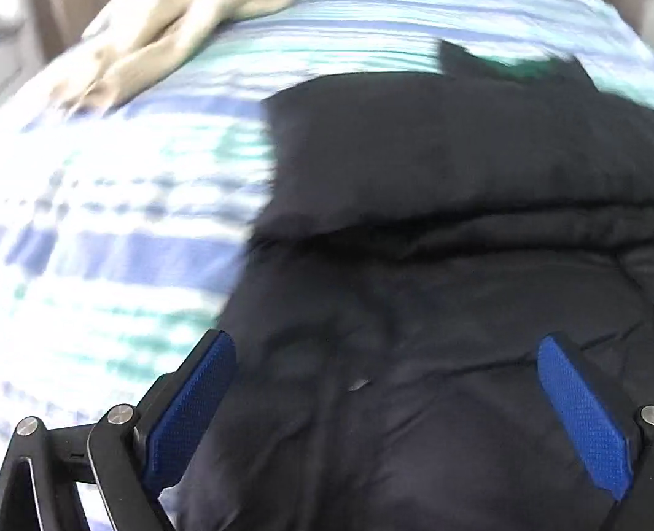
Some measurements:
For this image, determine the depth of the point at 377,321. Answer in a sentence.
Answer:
The point at 377,321 sits about 189 mm away.
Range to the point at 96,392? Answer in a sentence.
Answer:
I'd say 190 mm.
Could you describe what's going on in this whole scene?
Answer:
A dark, padded garment is laid out on a bed with a striped cover in blue, green and white. A cream-coloured soft item lies near the top left, and two black gripper fingers with blue pads reach in from the bottom.
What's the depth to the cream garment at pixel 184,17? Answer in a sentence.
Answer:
It's 498 mm away.
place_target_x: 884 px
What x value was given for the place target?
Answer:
884 px
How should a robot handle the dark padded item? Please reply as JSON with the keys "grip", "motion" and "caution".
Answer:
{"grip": "pinch a fold of the fabric gently but firmly", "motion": "lift slowly and let the padding settle before folding", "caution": "avoid snagging the fabric or grabbing the bed cover underneath"}
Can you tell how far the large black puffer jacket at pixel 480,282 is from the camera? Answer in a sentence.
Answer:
It's roughly 194 mm from the lens.
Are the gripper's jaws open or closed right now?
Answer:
The gripper is open, with a wide gap between its two blue-padded fingers.
